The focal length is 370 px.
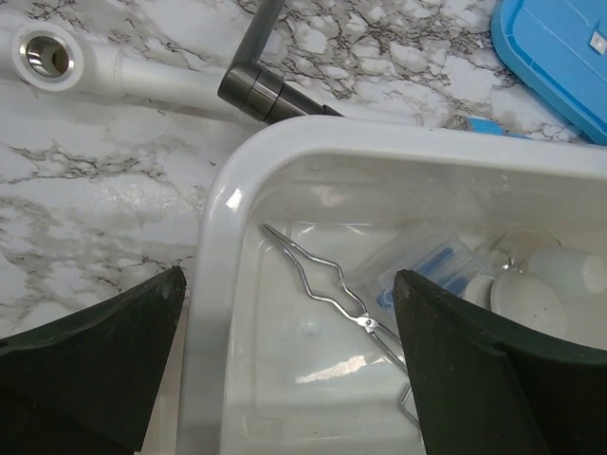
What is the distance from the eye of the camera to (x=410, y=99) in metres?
0.34

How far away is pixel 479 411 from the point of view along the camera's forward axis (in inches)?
3.04

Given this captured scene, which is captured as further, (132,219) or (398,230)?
(398,230)

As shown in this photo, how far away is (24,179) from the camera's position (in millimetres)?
261

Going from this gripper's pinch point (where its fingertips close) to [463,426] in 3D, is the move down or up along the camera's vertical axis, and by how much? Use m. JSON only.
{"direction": "down", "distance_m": 0.026}

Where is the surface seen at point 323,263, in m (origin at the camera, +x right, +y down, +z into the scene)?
(0.015, 0.026, 0.313)

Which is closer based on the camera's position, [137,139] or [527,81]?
[137,139]

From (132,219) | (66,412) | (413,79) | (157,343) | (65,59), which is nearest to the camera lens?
(66,412)

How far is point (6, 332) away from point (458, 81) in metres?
0.43

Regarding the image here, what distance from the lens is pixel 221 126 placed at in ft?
0.97

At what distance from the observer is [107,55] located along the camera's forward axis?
245 millimetres

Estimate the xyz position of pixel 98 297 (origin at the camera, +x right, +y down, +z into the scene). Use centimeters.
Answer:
(-15.2, 4.8, 27.0)

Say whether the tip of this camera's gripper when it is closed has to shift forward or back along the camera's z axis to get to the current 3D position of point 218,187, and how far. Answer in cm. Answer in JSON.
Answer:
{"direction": "back", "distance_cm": 2.6}

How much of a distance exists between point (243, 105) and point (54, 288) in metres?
0.19

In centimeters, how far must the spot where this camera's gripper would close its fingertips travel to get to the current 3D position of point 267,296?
15.7

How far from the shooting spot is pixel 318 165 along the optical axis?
150 millimetres

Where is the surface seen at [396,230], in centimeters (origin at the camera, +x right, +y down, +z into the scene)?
(8.1, -0.1, 33.0)

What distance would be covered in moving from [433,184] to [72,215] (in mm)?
248

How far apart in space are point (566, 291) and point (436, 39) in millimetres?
251

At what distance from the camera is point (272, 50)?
310 mm

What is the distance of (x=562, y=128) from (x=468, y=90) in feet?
0.40

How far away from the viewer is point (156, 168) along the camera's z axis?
283mm

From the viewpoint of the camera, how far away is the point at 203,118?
293 mm

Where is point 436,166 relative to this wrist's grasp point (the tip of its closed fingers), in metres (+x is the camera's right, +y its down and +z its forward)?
(0.060, -0.046, 0.003)

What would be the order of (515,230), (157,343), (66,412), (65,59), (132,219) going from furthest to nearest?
(515,230) > (132,219) > (65,59) > (157,343) > (66,412)

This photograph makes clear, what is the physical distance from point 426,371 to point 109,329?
0.09m
